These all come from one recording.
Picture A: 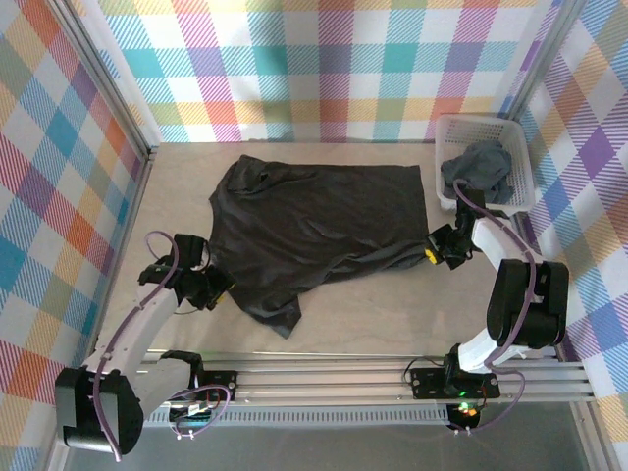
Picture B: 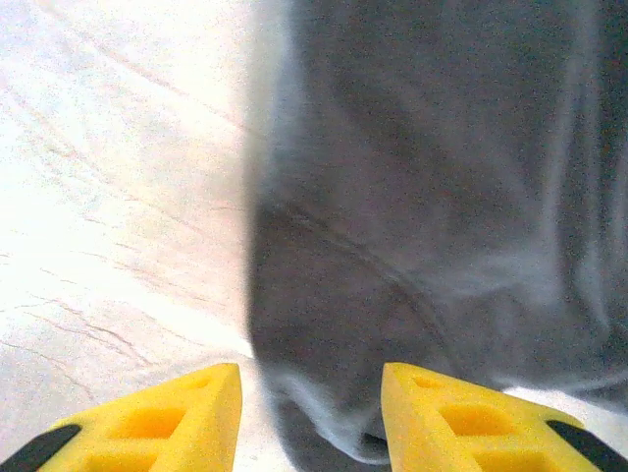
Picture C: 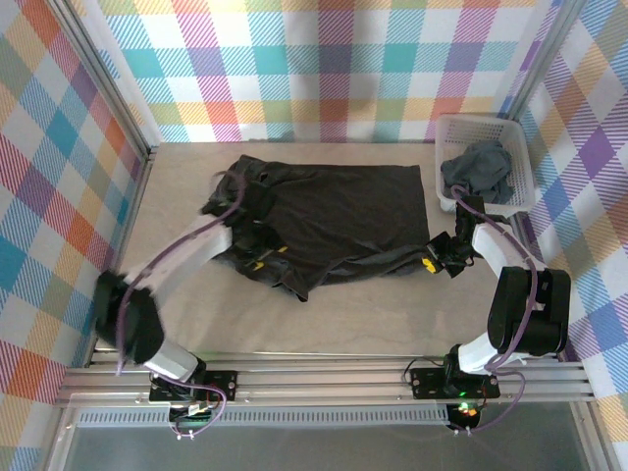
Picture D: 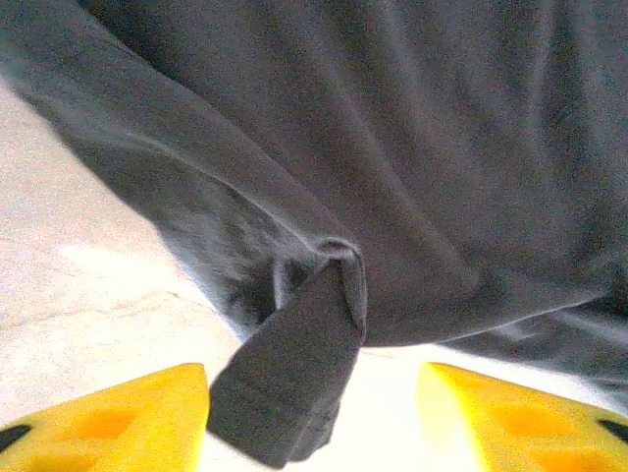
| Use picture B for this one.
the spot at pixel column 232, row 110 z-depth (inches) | 4.9 |
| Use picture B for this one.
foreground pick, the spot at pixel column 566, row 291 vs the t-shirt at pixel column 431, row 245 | t-shirt at pixel column 431, row 245 |
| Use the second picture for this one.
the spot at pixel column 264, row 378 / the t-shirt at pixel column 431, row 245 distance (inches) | 3.8 |
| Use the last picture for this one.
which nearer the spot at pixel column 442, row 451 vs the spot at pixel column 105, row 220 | spot at pixel column 442, row 451 |
